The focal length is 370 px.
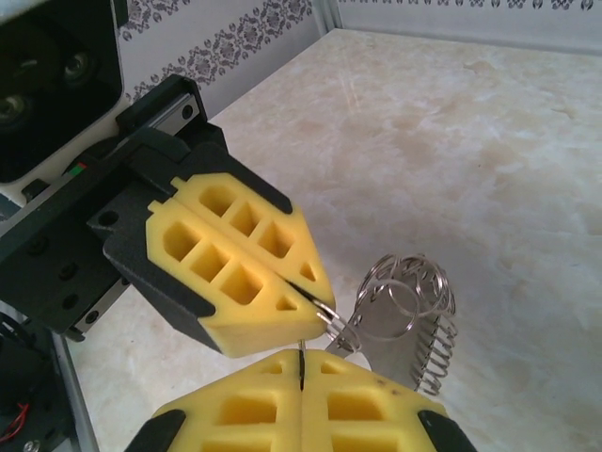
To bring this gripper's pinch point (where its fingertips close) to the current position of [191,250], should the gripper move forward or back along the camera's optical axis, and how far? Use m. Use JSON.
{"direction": "forward", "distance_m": 0.021}

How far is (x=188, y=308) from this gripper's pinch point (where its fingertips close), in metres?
0.037

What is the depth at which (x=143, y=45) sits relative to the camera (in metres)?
0.616

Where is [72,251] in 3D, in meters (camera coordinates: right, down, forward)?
(-0.075, 0.007, 0.120)

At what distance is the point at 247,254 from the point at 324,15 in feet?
2.714

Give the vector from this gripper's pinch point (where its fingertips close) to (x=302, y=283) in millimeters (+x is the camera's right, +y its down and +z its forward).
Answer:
(0, -18, 24)

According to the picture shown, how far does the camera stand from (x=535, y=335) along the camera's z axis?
281 millimetres

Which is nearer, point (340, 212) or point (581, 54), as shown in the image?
point (340, 212)

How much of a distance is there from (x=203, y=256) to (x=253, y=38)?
733 millimetres

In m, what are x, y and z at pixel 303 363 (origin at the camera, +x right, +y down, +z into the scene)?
(0.000, 0.030, 0.082)

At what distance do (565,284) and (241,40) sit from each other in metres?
0.679

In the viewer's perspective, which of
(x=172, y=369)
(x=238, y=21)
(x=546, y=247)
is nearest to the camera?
(x=546, y=247)

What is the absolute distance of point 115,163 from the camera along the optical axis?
12.4cm

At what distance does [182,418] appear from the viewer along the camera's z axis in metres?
0.061

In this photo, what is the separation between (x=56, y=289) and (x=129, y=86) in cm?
61.7

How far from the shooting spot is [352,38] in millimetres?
722

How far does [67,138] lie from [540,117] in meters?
0.475

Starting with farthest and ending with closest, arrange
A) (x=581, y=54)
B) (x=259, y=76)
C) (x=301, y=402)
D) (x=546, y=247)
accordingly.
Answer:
(x=259, y=76)
(x=581, y=54)
(x=546, y=247)
(x=301, y=402)

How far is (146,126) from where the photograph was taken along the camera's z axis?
0.142 meters

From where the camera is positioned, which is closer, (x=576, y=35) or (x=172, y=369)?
(x=172, y=369)

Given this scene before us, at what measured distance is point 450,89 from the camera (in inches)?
20.15

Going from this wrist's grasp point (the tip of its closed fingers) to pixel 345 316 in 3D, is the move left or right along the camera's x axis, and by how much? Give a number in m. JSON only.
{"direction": "right", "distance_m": 0.041}

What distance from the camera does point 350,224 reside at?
41.4cm

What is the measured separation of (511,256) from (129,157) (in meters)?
0.323

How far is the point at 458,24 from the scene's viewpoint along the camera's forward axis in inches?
23.71

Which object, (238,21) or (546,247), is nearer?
(546,247)

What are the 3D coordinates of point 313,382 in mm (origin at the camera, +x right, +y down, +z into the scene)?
(2, 30, 73)
